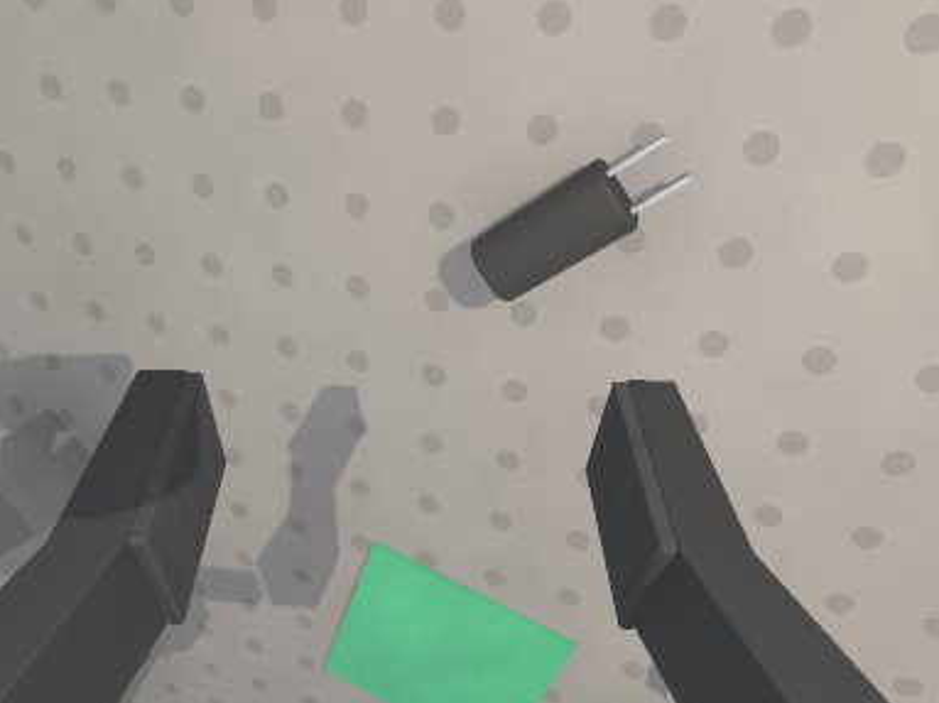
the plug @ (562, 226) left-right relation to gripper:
right
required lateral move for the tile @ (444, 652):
right
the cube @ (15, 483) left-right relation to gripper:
left
